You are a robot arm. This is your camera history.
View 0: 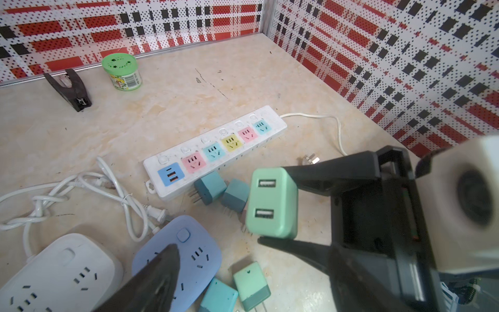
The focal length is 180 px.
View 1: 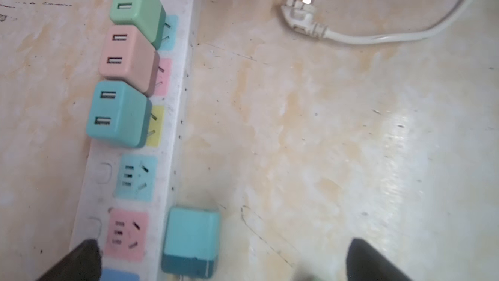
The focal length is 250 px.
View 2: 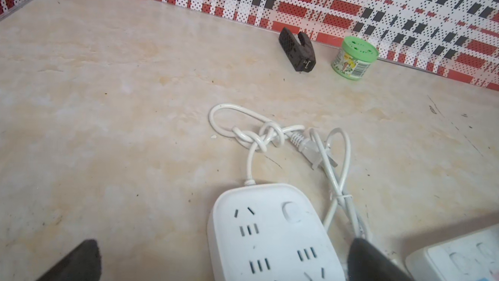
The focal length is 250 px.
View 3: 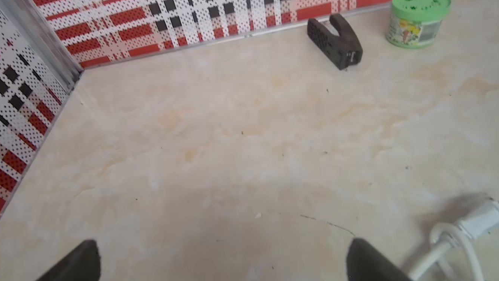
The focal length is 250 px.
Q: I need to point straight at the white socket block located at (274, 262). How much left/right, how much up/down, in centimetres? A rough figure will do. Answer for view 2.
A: right: 4, then down: 9
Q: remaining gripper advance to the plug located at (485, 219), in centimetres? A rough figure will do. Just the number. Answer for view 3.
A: 8
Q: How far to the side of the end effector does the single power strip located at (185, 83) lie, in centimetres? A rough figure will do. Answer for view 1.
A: left: 3
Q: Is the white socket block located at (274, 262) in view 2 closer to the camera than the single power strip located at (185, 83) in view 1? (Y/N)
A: Y
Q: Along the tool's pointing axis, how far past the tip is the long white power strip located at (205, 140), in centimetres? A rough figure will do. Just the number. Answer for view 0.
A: 27
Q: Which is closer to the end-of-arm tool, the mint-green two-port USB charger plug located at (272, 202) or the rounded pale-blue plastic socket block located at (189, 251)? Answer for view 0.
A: mint-green two-port USB charger plug
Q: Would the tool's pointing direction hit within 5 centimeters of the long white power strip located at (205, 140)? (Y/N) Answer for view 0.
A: N
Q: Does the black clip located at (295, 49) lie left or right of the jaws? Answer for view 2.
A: right
